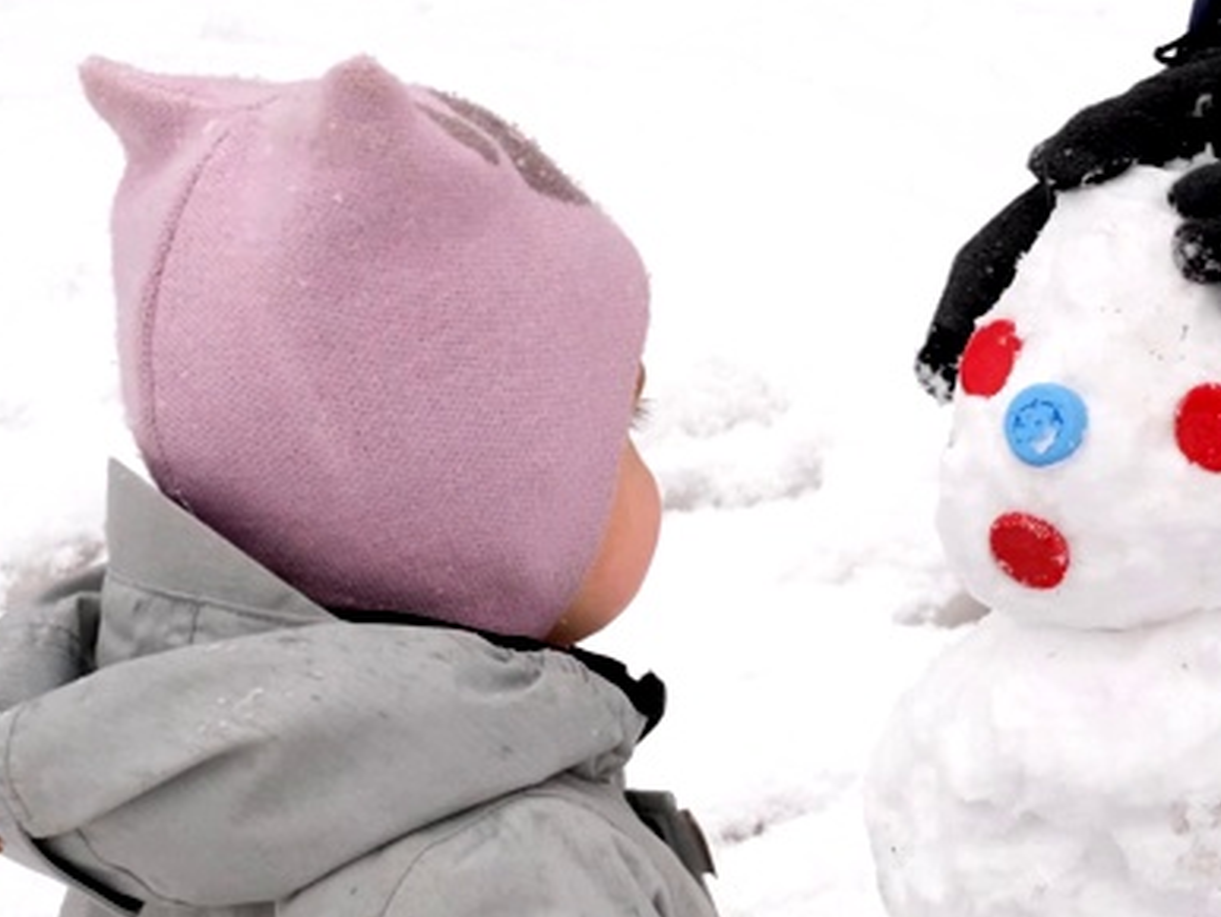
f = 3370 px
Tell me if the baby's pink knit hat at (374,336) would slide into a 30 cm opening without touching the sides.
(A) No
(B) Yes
B

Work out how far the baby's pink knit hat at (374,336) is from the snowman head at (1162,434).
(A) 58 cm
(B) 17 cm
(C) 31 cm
C

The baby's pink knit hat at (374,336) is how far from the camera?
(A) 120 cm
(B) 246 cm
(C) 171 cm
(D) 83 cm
A

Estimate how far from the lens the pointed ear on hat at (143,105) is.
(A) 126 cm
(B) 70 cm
A

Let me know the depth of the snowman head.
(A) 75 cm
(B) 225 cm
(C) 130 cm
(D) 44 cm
C

